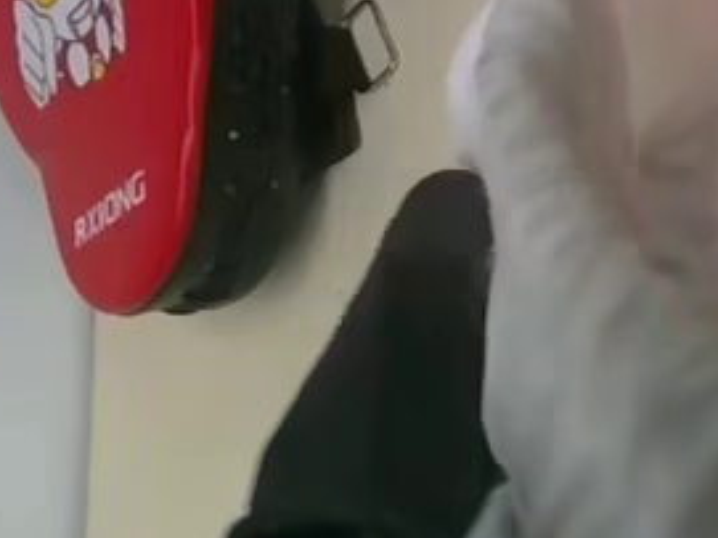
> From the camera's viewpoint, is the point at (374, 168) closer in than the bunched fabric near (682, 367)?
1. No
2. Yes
1.
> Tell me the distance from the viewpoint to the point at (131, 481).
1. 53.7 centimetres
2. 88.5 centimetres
1.
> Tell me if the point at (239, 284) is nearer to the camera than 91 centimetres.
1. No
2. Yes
2.
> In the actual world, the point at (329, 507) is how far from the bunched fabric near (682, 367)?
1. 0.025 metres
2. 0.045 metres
1.
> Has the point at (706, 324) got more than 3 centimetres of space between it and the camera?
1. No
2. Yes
2.
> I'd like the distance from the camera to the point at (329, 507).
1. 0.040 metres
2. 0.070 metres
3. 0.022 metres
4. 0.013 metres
2.
